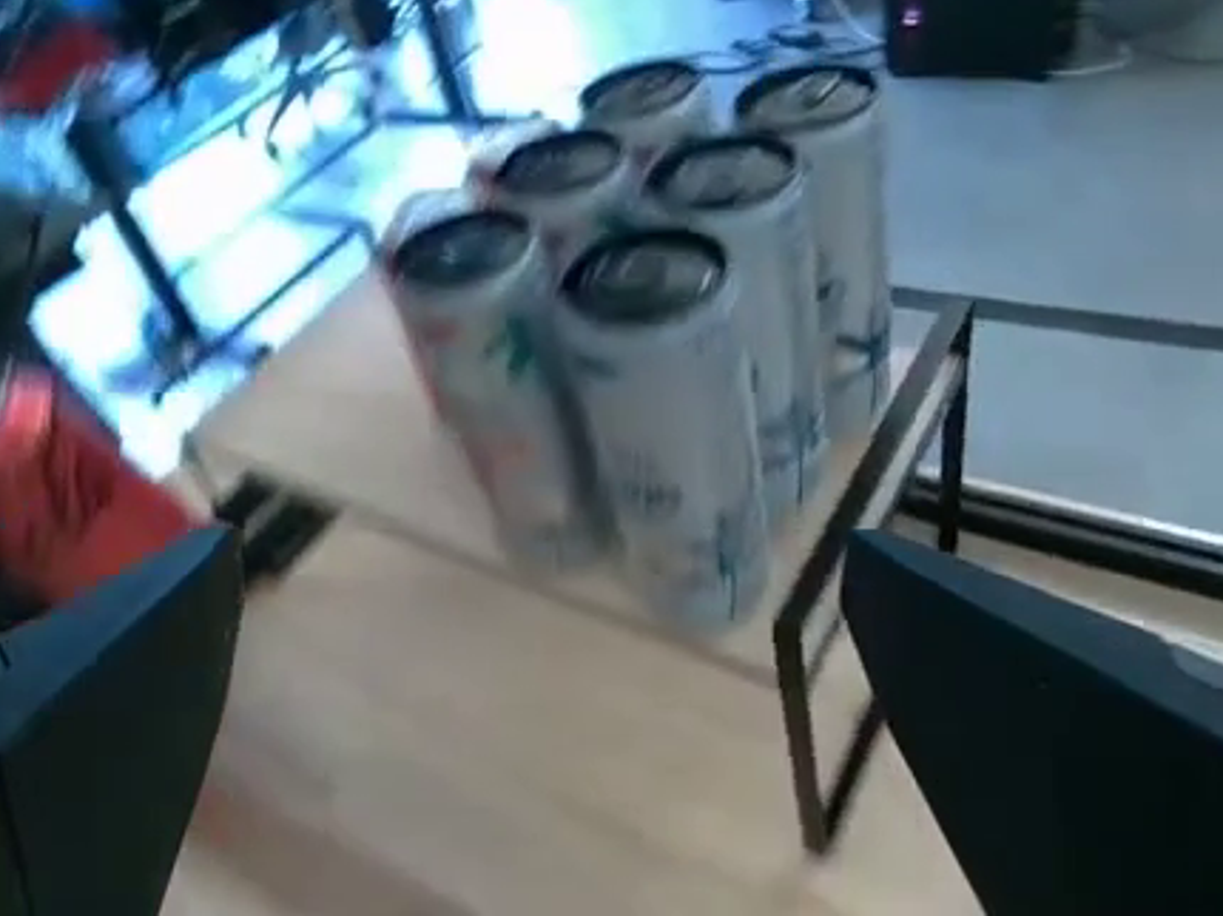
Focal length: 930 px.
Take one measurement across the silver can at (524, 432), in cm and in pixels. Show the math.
Real size ~ 15.9 cm
Endpoints: (446, 219), (574, 566)
Size in pixels = sqrt((574 - 446)**2 + (566 - 219)**2) = 370 px
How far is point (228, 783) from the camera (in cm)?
55.0
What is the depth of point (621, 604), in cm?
38.9
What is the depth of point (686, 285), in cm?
28.5
